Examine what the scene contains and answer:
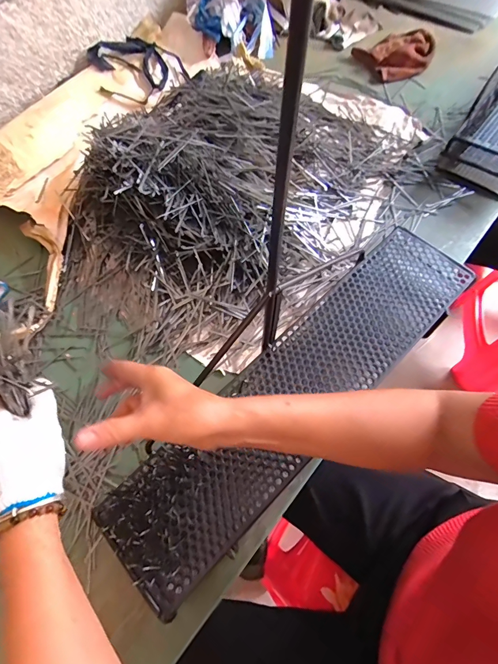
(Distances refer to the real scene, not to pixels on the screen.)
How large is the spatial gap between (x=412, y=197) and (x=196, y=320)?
1.725ft

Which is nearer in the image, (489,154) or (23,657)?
(23,657)

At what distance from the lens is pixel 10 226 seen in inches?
29.79

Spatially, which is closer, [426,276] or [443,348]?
[426,276]

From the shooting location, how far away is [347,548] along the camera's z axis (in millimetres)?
524

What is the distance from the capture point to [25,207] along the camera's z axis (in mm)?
707

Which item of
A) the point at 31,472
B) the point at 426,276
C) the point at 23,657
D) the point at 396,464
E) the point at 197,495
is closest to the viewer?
the point at 23,657

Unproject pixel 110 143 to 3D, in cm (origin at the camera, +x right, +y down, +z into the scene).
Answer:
(-23.3, -31.7, 60.2)

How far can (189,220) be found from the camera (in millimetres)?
661

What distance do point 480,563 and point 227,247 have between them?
0.51 m

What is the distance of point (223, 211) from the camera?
65.2 cm

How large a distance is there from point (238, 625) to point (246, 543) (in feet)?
0.57

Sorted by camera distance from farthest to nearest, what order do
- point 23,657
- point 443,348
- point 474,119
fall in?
point 443,348 > point 474,119 > point 23,657

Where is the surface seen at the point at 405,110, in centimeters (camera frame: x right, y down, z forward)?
(38.8, -54.8, 88.7)

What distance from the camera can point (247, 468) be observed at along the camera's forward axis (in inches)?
17.13

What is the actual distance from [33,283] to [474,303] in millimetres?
1255

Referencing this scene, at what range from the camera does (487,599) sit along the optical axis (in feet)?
0.92

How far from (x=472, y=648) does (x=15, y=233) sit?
930 millimetres

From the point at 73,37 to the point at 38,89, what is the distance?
160 millimetres

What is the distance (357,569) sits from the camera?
1.701ft

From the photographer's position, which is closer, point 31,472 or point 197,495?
point 31,472

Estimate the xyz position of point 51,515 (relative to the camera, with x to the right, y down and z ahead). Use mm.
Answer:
(-156, 145, 282)

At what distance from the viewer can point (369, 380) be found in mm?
486
